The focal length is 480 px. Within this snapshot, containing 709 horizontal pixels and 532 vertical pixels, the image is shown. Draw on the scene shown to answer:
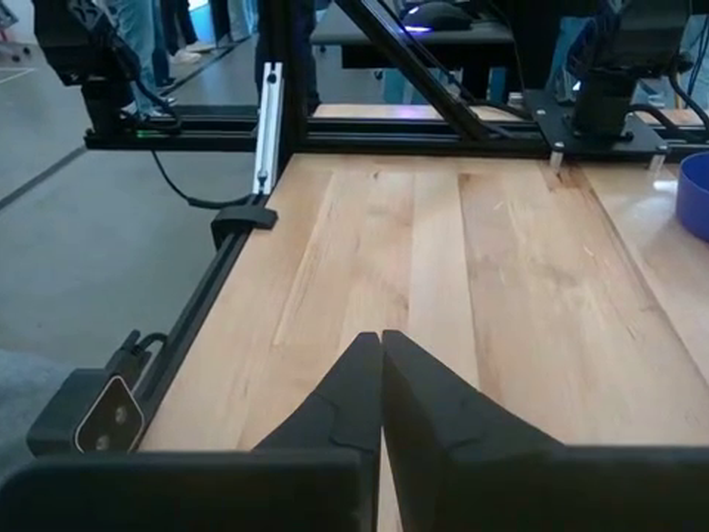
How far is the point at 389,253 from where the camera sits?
416 mm

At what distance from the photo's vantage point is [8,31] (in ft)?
13.316

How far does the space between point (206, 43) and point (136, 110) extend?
12.497 ft

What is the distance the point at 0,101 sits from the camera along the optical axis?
11.671 feet

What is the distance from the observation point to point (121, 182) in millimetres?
2385

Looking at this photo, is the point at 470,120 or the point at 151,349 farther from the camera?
the point at 470,120

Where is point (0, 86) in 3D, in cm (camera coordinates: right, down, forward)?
(-295.3, -149.9, 388.2)

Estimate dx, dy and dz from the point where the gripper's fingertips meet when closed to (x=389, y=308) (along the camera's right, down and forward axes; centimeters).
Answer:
(1.9, 1.2, 25.0)

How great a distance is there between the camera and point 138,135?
624 millimetres

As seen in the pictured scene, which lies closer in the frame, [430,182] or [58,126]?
[430,182]

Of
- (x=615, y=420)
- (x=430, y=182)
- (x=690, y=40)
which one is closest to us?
(x=615, y=420)

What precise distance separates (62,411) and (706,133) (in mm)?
682

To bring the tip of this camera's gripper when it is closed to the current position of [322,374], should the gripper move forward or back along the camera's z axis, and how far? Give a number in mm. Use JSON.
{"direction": "forward", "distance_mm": 200}

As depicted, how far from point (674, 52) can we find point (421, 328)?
1.301 feet

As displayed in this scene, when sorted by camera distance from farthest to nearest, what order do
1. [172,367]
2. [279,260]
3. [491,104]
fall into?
[491,104] > [279,260] > [172,367]

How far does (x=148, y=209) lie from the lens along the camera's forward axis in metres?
2.148

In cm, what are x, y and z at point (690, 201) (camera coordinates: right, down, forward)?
(29.0, -5.6, 42.4)

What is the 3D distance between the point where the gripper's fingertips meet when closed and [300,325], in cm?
24.2

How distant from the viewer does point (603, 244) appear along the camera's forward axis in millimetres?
423

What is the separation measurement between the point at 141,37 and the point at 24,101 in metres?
1.672

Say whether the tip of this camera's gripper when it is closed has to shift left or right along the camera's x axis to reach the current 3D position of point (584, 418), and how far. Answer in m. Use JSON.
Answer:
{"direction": "right", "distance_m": 0.126}

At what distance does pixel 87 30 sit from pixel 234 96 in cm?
282.3

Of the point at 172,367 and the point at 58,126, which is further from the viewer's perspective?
the point at 58,126

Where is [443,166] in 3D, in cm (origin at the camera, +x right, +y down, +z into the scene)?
(10.1, -11.4, 55.3)

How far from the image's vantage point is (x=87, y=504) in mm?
35

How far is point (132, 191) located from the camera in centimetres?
230.4
